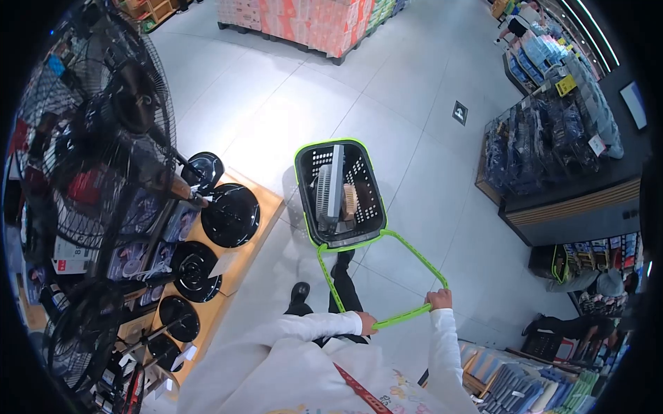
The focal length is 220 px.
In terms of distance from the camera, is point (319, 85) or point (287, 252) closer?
point (287, 252)

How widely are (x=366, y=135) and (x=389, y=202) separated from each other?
0.52 meters

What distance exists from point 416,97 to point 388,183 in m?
0.94

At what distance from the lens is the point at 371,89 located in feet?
5.27

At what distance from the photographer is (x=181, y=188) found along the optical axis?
0.52 m

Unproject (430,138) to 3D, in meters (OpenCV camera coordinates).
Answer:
(0.828, -0.575, 1.592)

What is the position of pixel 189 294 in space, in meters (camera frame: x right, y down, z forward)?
(-0.938, 0.581, 1.097)

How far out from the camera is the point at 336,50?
1.41m

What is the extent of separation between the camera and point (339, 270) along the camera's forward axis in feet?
4.09

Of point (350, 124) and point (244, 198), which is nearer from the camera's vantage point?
point (244, 198)

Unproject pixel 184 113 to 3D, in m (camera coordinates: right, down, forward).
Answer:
(-1.196, -0.759, 1.317)

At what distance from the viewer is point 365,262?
4.375ft

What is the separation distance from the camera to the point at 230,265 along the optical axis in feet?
3.34

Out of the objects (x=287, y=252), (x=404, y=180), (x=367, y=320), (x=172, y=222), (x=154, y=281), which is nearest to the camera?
(x=367, y=320)

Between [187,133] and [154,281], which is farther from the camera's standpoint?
[187,133]

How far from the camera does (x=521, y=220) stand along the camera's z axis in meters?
1.42

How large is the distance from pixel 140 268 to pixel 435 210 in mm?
1872

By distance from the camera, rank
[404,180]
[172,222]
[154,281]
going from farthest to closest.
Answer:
[404,180] → [172,222] → [154,281]

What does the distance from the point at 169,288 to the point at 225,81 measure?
161.5 cm

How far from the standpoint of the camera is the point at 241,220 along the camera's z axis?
1.16m

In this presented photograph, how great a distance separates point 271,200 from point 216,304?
27.09 inches

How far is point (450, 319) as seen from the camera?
0.48 m

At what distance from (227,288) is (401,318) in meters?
0.96
